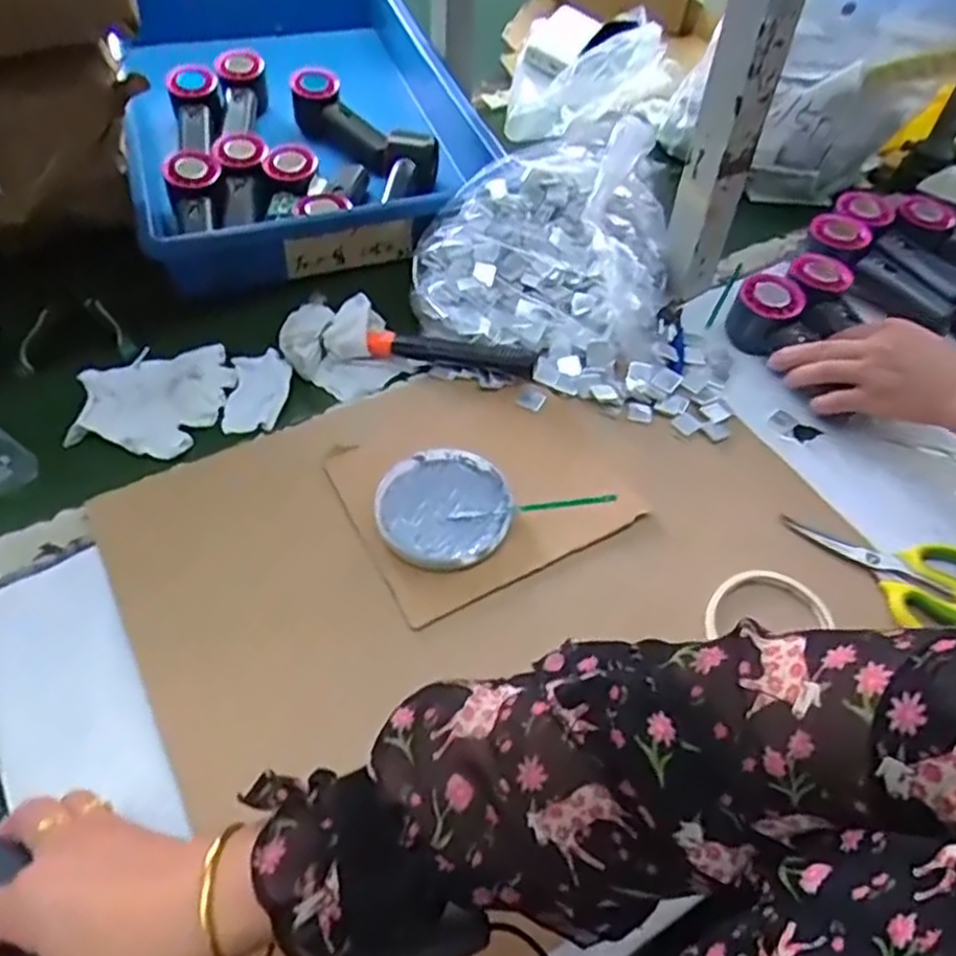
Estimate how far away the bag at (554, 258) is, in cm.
71.5
